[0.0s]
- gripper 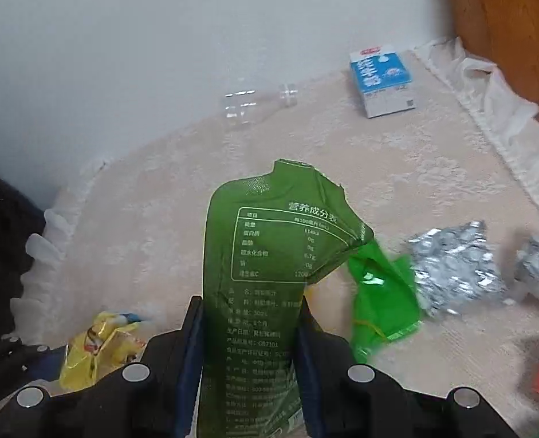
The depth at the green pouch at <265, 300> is 110 mm.
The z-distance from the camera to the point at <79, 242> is 474 mm.
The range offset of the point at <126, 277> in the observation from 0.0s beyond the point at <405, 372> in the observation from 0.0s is 168 mm.
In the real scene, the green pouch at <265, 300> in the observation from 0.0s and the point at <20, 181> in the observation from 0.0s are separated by 776 mm, point to point.
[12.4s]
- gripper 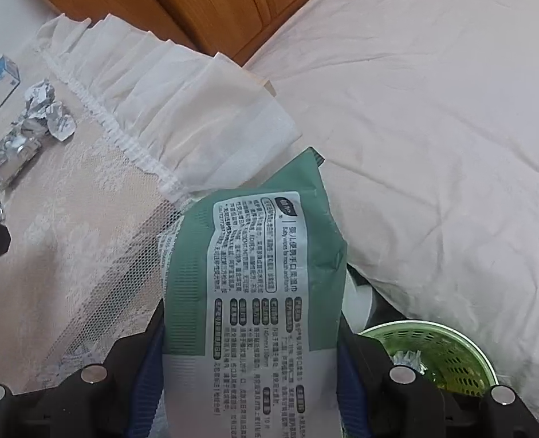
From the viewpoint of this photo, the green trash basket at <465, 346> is 351 mm away.
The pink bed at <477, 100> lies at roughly 483 mm from the camera.
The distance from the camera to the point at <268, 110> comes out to 209 mm.
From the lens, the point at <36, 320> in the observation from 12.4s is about 217 mm away.
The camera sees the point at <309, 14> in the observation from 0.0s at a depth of 467 mm.
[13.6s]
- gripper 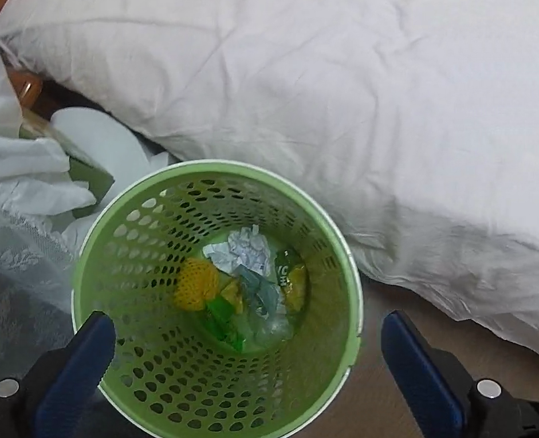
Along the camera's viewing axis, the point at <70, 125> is 423 mm out.
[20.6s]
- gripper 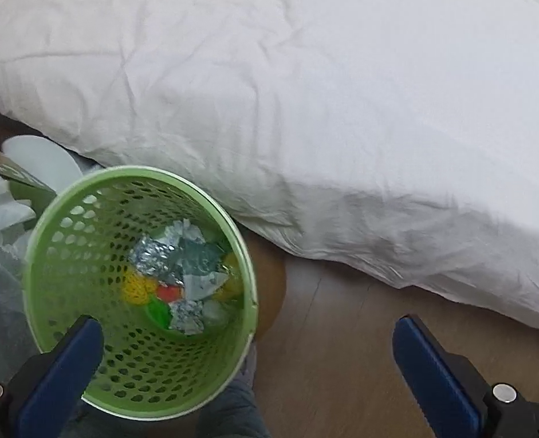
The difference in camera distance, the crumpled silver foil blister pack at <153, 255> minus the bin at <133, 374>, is 159 mm.
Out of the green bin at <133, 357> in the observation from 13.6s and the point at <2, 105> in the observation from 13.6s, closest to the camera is the point at <2, 105> in the observation from 13.6s.
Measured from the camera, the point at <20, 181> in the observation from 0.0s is 642 mm away.
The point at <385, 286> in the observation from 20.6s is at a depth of 788 mm.
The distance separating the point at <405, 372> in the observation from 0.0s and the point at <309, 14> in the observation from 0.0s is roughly 485 mm.
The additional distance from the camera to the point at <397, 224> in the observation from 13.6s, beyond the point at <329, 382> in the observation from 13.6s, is 62 mm.
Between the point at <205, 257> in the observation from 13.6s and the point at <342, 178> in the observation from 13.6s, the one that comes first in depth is the point at <342, 178> in the observation from 13.6s.
